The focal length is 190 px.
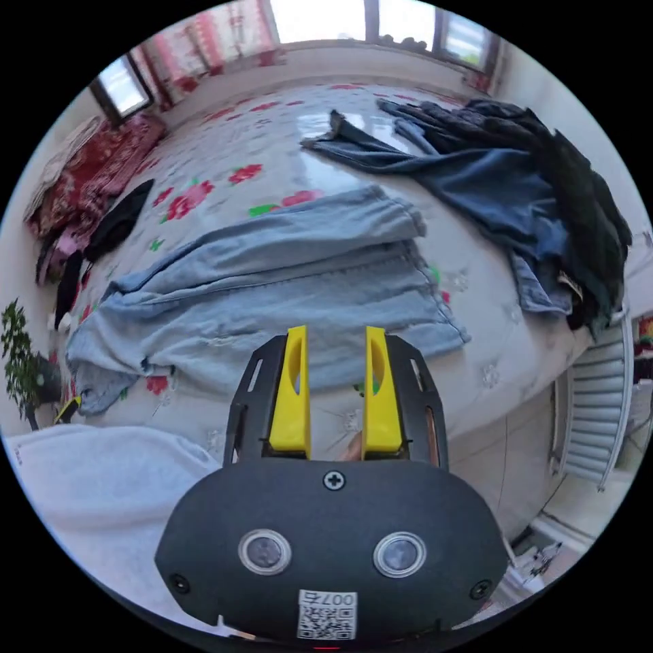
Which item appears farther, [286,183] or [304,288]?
[286,183]

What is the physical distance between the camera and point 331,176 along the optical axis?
0.274m

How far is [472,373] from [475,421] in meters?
0.062

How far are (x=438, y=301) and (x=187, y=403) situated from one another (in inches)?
13.35

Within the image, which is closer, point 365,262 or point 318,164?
point 365,262

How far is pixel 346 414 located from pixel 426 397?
5.25 inches

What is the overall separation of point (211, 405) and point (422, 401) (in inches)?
8.91

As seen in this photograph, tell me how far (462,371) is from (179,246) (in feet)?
1.674

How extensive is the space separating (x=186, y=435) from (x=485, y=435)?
0.391 meters

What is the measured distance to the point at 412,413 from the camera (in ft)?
0.218

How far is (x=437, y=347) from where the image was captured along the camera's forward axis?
19.1 cm

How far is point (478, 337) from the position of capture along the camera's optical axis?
0.657 feet

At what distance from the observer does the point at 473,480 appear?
0.163m

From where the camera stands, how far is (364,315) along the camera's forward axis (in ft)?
0.669

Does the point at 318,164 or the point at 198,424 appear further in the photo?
the point at 318,164

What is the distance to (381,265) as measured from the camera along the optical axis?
220 mm

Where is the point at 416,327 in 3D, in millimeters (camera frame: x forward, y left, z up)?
(198, -97, 8)

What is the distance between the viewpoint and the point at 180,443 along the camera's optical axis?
185 millimetres

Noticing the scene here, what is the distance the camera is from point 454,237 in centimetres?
23.2

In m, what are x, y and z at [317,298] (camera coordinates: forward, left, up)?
(0.214, 0.013, 0.042)

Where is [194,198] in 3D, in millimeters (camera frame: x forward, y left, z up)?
(304, 307, 313)
